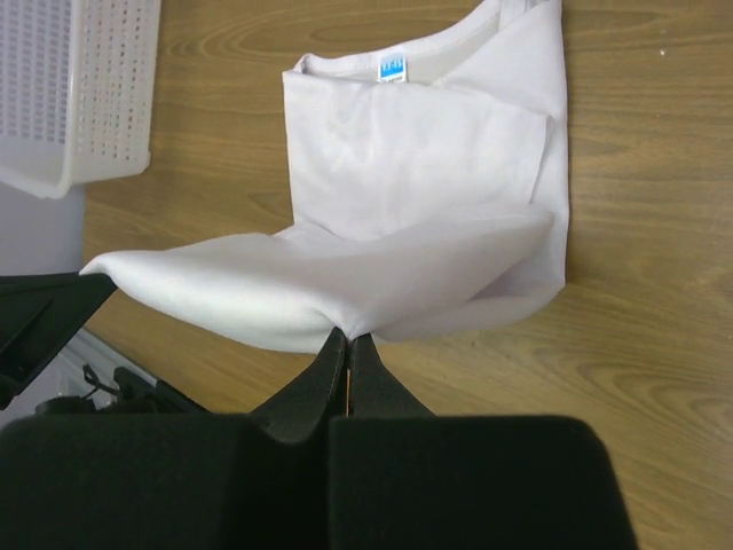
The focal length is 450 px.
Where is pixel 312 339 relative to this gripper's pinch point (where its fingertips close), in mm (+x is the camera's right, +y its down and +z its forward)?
(-14, 2, 9)

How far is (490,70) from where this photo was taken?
0.966ft

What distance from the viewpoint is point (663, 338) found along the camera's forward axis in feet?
0.838

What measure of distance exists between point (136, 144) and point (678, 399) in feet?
1.848

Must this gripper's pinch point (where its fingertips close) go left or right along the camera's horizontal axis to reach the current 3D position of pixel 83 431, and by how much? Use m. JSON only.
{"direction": "left", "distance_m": 0.016}

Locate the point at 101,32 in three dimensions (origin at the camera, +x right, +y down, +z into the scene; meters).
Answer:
(-0.267, -0.243, 0.442)

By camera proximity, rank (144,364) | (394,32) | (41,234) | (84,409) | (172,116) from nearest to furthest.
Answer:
(394,32)
(84,409)
(172,116)
(144,364)
(41,234)

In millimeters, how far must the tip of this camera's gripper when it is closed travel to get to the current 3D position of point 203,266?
93

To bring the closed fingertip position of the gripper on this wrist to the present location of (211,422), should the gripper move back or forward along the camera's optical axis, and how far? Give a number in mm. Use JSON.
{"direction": "back", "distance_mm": 115}

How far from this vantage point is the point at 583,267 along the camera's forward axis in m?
0.277

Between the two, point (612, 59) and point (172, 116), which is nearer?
point (612, 59)

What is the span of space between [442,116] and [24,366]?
1.036 ft

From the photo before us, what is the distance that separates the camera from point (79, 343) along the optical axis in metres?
0.680

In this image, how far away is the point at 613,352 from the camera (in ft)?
0.889

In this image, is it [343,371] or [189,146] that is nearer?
[343,371]

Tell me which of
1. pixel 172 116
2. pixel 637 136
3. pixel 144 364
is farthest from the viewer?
pixel 144 364

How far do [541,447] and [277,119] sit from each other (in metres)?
0.426

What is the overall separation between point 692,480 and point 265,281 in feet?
0.863

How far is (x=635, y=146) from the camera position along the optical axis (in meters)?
0.257

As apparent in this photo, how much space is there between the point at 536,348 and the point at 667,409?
3.10 inches

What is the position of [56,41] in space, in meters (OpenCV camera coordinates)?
(-0.417, -0.314, 0.592)

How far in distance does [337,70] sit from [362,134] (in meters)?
0.061

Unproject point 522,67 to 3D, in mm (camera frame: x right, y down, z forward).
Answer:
(97, -133, 282)

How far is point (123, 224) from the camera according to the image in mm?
587

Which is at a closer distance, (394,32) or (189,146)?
(394,32)

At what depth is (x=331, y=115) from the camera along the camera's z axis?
0.377 metres

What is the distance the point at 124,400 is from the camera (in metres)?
0.595
